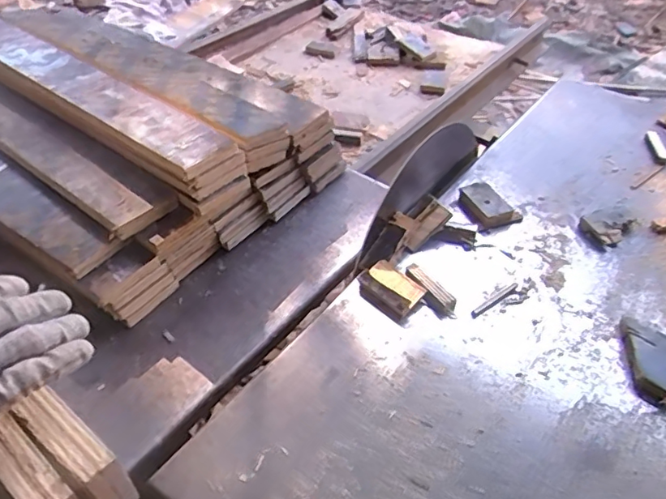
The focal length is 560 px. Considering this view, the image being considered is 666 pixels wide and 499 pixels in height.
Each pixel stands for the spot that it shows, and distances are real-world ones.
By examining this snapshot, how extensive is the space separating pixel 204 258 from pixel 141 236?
7.4cm

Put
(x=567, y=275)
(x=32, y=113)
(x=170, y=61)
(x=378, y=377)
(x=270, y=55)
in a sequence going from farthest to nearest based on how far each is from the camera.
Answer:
1. (x=270, y=55)
2. (x=170, y=61)
3. (x=32, y=113)
4. (x=567, y=275)
5. (x=378, y=377)

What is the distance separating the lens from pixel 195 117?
576 millimetres

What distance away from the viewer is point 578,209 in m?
0.638

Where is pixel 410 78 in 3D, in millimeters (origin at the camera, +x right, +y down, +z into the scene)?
(142, -313, 1013)

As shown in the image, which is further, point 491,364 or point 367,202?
point 367,202

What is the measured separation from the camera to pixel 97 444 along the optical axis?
14.81 inches

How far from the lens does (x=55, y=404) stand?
1.308 ft

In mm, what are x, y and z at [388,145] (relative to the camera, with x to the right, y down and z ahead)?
(89, -165, 875)

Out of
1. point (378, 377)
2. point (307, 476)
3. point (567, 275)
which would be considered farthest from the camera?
point (567, 275)

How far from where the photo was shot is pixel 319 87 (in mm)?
1014

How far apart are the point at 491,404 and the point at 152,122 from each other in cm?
41.2

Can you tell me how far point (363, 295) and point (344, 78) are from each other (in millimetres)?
598

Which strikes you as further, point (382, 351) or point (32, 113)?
point (32, 113)

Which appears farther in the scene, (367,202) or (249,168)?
(367,202)

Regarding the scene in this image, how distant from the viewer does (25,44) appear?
2.223 feet

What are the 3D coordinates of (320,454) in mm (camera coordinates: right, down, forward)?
(-10, 161, 436)

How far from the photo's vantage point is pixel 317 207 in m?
0.645

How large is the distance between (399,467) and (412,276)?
0.193 metres

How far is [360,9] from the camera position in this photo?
1.236 meters

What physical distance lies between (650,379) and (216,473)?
1.207ft

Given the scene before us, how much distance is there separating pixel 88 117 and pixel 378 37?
28.70 inches

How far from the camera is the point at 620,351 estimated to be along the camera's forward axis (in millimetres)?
494
